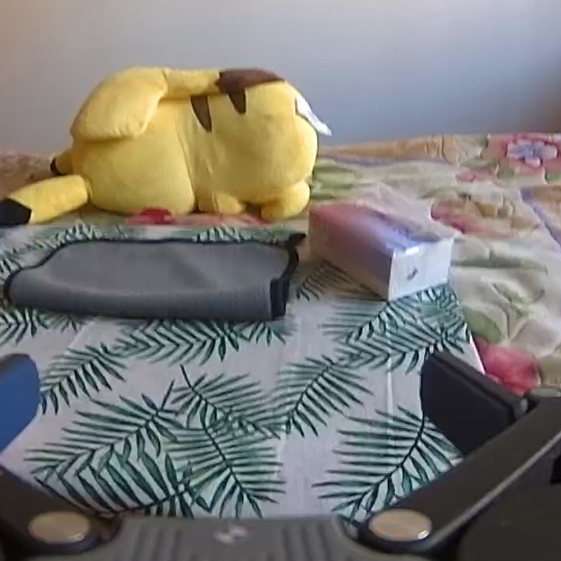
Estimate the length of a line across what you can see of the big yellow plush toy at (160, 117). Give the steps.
Physical span ≈ 21.8 cm
Edge pixels: (159, 68), (162, 209)
Span in the image = √((162 - 159)² + (209 - 68)²) = 141 px
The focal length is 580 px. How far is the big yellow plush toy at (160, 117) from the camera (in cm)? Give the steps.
Distance = focal length · physical span / span in the image = 580 · 21.8 / 141 = 89.7 cm
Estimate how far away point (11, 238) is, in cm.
76.9
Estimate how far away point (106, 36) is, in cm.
187.1
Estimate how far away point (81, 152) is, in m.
0.873
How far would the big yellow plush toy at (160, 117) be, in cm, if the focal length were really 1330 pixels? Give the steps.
Distance = focal length · physical span / span in the image = 1330 · 21.8 / 141 = 205.6 cm
